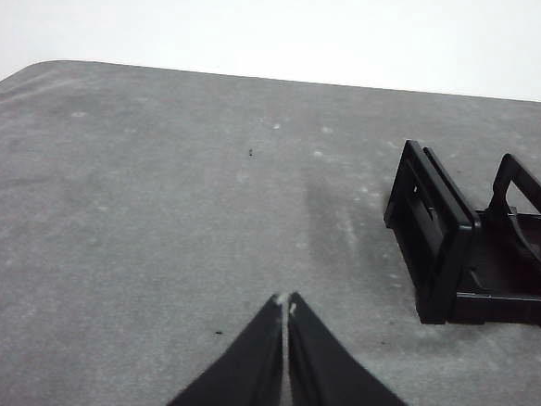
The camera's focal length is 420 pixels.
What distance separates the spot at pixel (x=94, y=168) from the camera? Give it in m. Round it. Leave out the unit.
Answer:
0.41
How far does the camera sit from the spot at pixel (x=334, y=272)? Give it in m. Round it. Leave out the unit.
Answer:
0.31
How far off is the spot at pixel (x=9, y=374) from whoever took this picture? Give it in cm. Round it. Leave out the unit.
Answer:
23
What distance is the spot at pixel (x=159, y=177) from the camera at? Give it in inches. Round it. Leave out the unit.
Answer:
16
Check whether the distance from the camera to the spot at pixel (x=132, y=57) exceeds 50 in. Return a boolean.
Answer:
false
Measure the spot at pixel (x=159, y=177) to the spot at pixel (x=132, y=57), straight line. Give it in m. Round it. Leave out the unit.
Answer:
0.37
